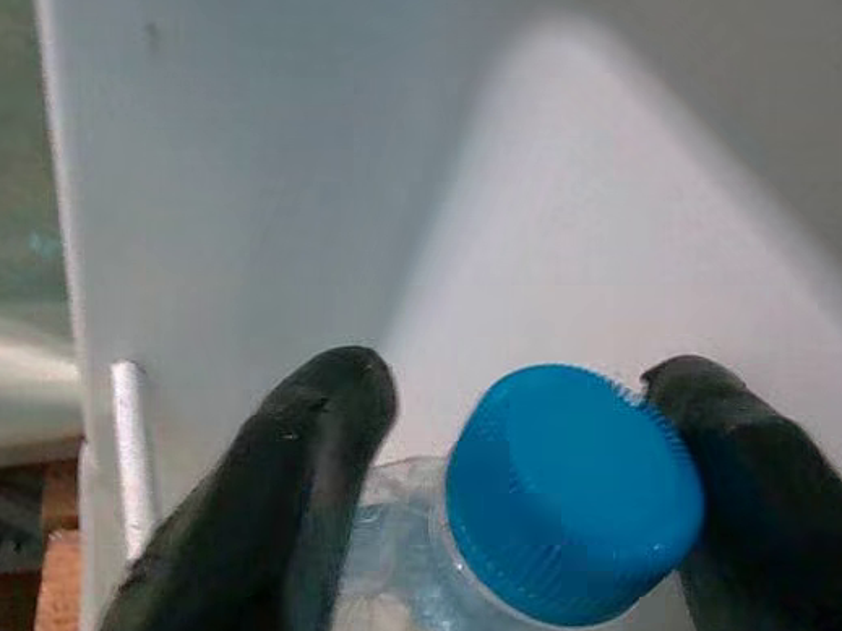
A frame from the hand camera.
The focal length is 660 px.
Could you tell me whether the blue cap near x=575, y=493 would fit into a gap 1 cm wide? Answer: No.
